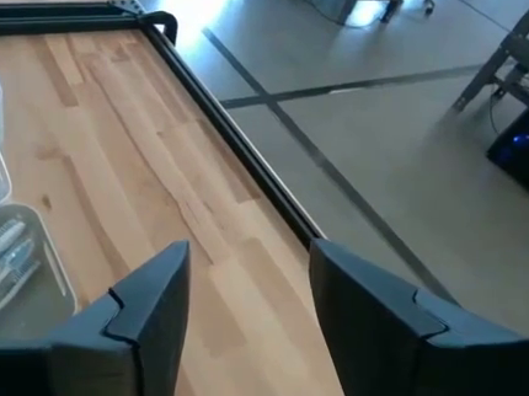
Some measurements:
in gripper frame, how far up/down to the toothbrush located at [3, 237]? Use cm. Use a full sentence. The up/down offset of the toothbrush located at [3, 237] from the tool axis, in the tool frame, is 10.7 cm down.
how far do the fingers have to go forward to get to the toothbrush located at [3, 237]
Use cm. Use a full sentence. Ignoring sideways offset, the toothbrush located at [3, 237] is ahead of the fingertips along the gripper's pointing direction by 22.1 cm.
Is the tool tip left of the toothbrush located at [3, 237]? nope
